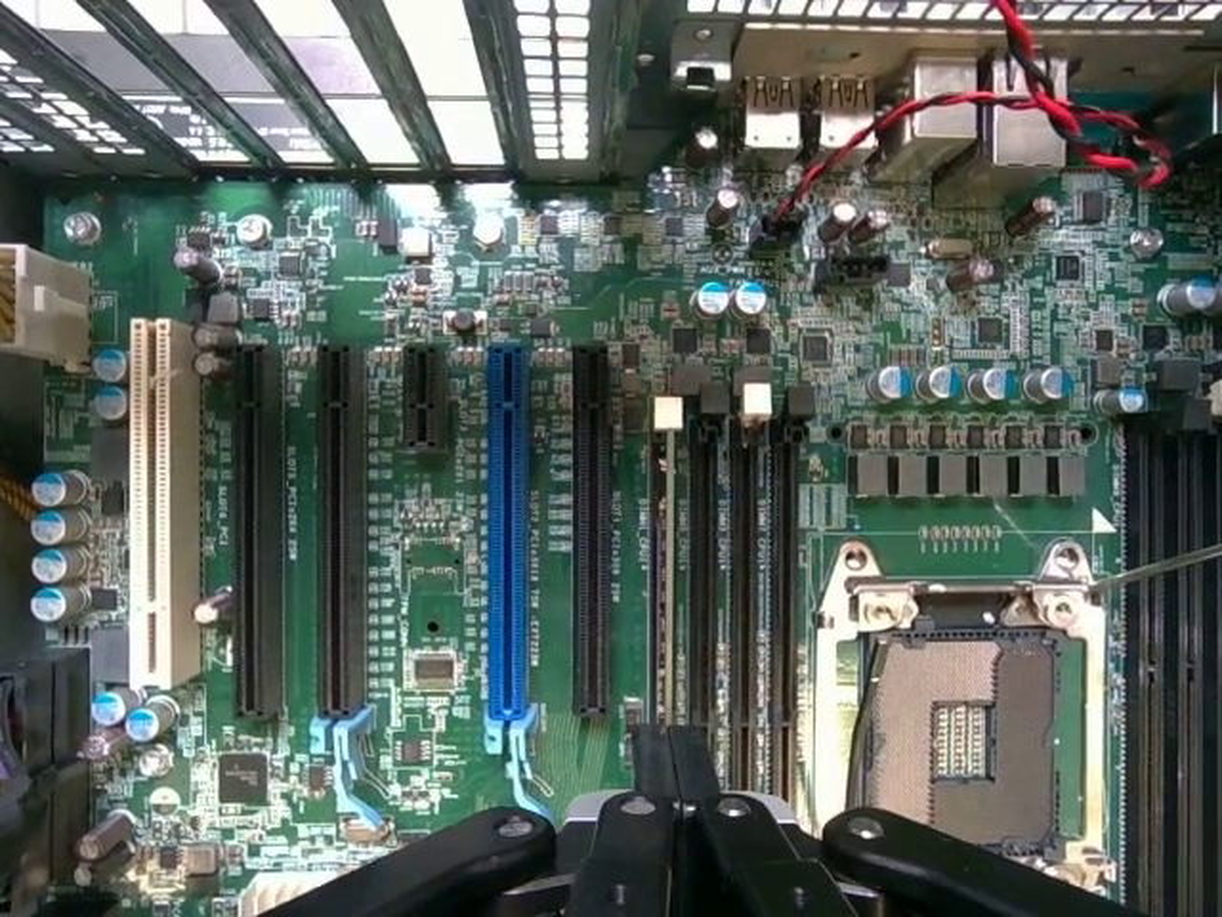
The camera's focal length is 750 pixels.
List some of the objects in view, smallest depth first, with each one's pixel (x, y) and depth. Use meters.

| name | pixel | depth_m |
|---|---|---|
| red and black cable | [1064, 117] | 0.090 |
| green motherboard | [489, 486] | 0.180 |

